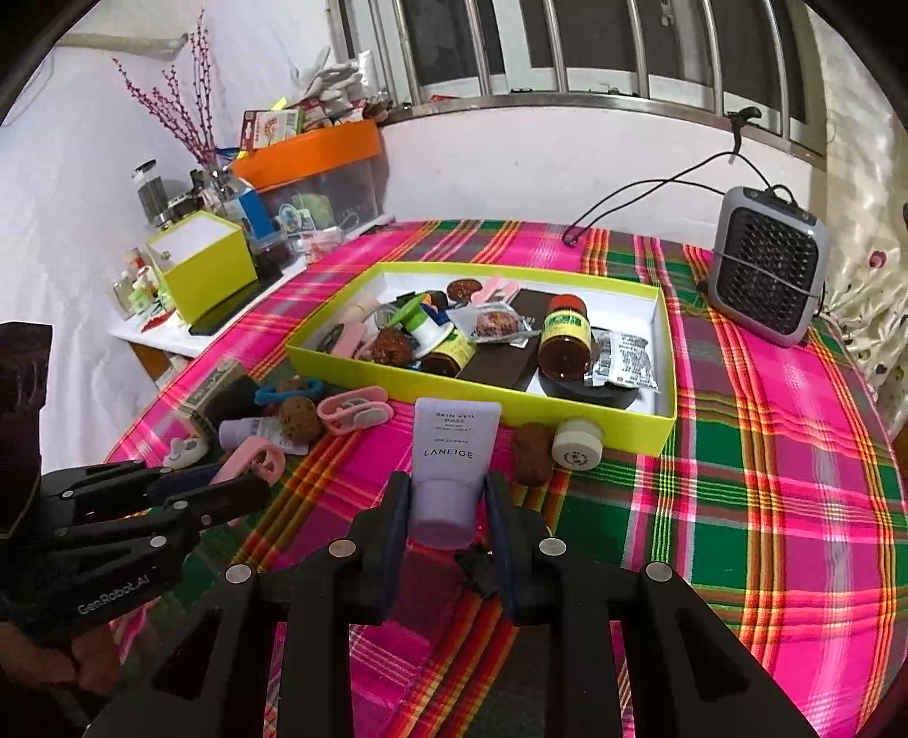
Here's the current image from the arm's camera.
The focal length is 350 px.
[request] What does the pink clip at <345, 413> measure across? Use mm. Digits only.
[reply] 27
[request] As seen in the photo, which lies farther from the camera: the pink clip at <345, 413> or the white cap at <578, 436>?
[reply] pink clip
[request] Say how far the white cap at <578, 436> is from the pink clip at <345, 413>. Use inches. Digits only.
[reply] 6
